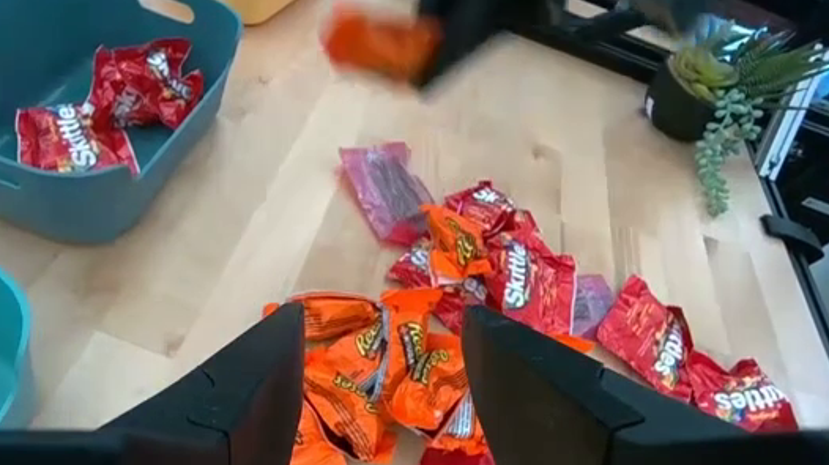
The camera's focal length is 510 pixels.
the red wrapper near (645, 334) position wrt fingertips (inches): right: 8, down: 5, forward: 9
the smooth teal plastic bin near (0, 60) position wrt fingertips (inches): left: 9, up: 2, forward: 10
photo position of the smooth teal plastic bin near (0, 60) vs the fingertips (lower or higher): higher
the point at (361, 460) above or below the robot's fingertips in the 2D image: below
